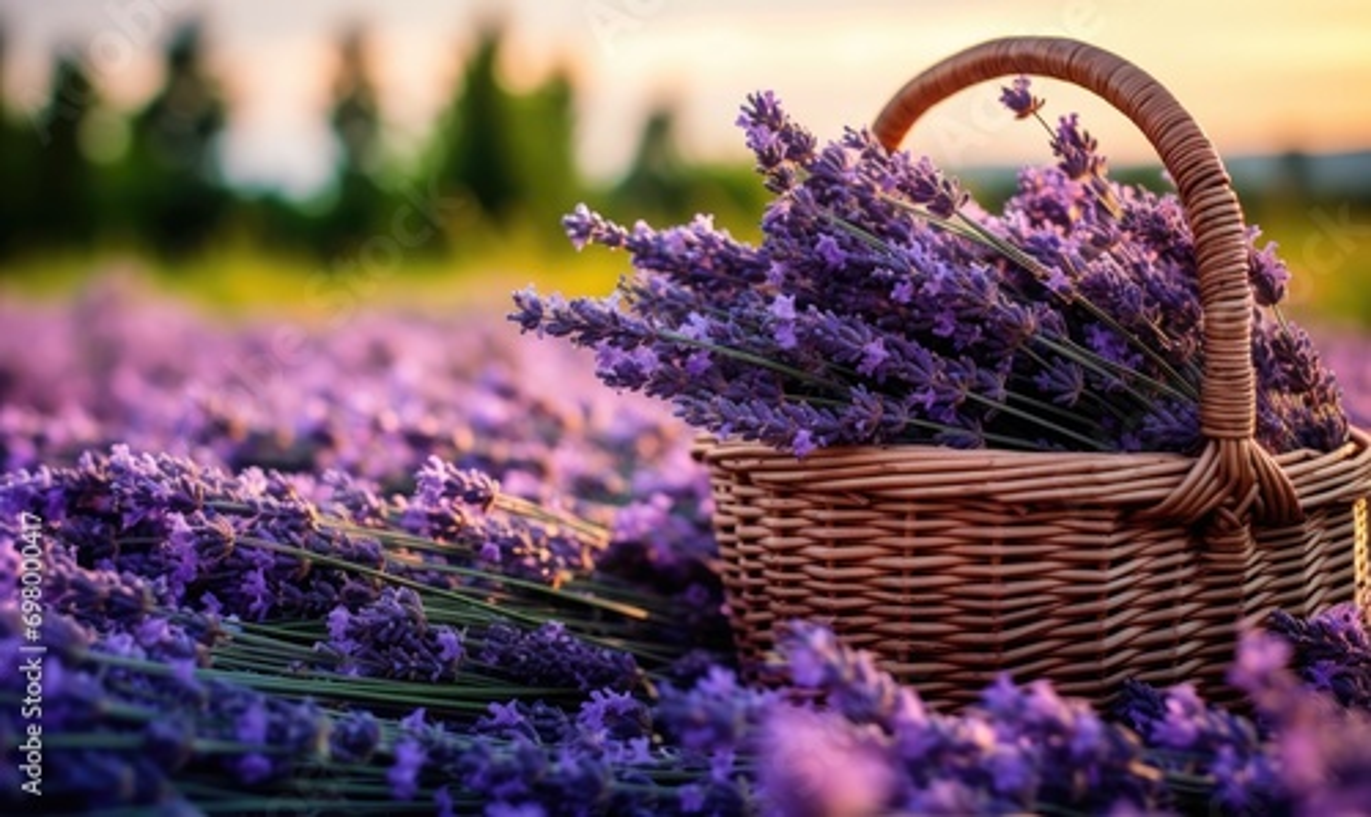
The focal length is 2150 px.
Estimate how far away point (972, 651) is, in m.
0.981
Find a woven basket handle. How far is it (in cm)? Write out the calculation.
Position in the image: (1207, 234)
Opposite edges: (1026, 37), (1301, 514)
Apparent size = √((1301 - 1026)² + (514 - 37)²) = 551 px
True size ≈ 24.4 cm
Distance = focal length · true size / apparent size = 2150 · 24.4 / 551 = 95.2 cm
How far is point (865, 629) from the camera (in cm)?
99.7
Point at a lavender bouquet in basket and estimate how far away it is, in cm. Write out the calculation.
Position in the image: (930, 311)
Opposite edges: (519, 294), (1309, 344)
Apparent size = √((1309 - 519)² + (344 - 294)²) = 792 px
True size ≈ 36.8 cm
Distance = focal length · true size / apparent size = 2150 · 36.8 / 792 = 99.9 cm
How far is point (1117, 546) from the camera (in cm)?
95.7
